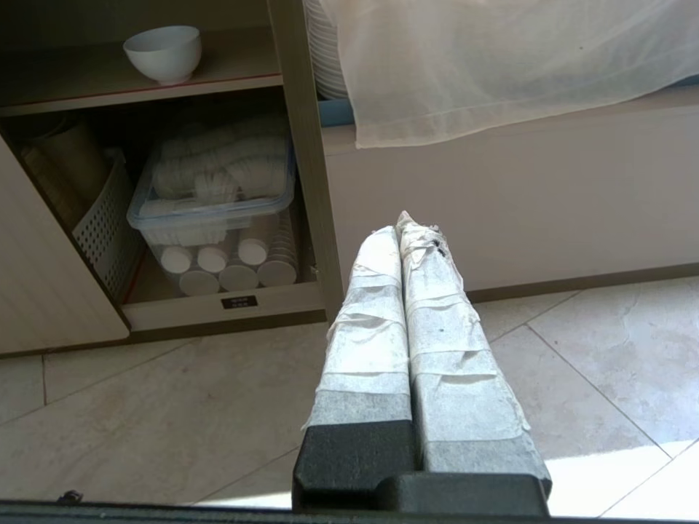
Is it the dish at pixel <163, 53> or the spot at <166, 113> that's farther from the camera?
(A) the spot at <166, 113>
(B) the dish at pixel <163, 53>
A
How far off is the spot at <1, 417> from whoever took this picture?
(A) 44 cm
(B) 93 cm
B
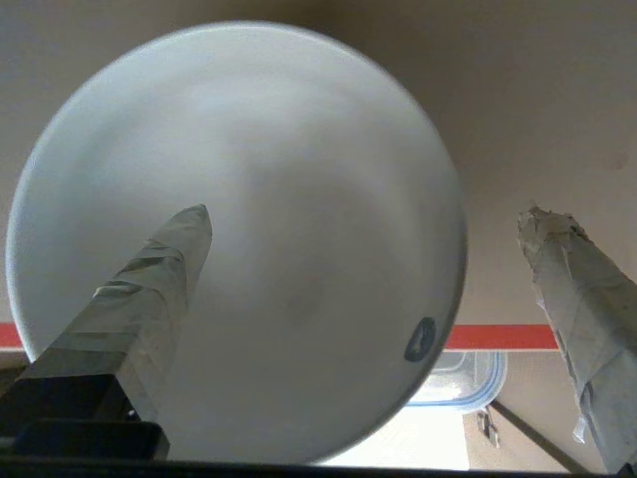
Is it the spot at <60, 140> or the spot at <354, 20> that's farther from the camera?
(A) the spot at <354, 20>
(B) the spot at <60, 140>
A
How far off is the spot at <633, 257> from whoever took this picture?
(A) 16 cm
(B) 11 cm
A
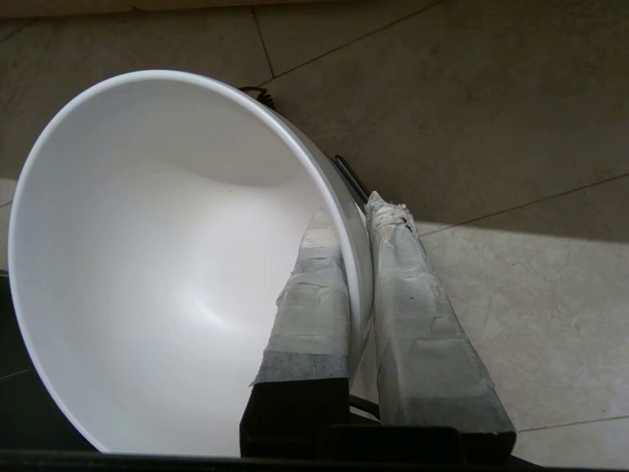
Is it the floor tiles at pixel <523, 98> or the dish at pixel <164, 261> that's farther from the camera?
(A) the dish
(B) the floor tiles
B
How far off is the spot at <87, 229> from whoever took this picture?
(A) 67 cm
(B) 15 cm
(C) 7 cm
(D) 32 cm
B
